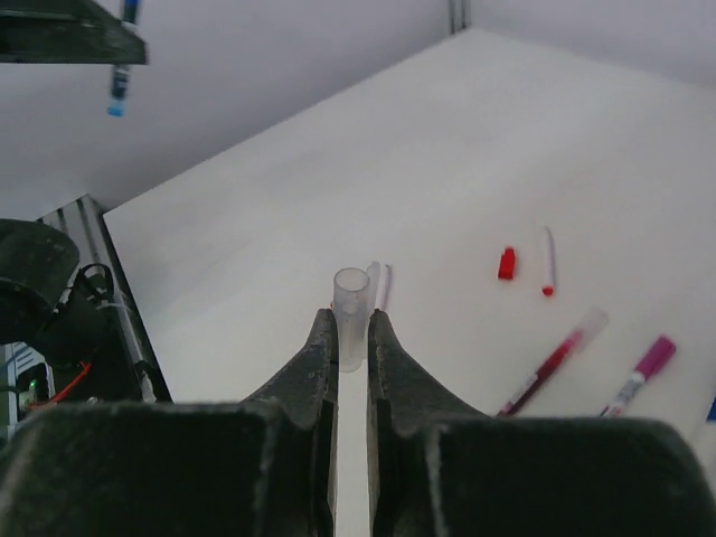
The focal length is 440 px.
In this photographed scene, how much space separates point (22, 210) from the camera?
24.66 inches

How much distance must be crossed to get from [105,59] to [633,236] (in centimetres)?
44.5

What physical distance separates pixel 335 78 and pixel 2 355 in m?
0.630

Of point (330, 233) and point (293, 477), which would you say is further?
point (330, 233)

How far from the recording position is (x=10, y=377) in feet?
1.458

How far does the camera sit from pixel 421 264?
0.435 m

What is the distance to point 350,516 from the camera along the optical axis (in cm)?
29.8

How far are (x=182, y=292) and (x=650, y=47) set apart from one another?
0.665 metres

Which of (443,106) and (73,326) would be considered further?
(443,106)

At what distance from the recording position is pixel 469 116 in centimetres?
59.5

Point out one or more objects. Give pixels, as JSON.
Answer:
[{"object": "clear cap", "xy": [350, 300]}]

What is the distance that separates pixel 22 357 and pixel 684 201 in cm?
69.2

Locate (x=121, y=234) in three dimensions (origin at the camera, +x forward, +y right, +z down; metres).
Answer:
(0.577, -0.319, -0.045)

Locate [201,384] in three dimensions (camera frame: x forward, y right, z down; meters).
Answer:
(0.394, -0.145, 0.105)

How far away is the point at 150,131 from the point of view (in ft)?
2.165

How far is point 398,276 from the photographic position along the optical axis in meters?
0.431

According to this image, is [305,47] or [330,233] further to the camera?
[305,47]

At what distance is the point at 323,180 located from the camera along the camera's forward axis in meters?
0.564
